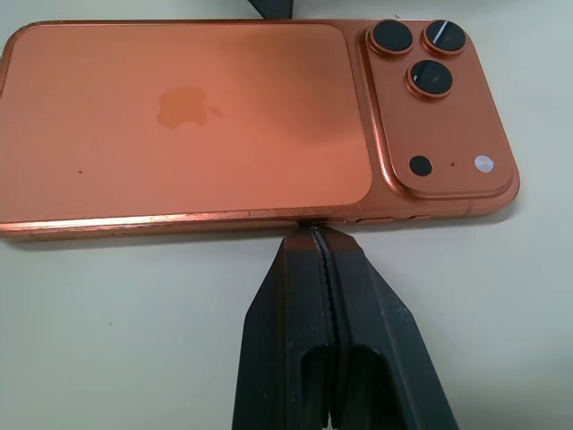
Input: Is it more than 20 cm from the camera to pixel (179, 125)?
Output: No.
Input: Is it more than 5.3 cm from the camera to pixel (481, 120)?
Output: Yes.
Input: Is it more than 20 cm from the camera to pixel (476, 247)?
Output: No.
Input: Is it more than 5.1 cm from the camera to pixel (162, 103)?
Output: Yes.
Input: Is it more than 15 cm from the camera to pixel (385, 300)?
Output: No.
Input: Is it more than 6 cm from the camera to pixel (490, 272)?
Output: Yes.
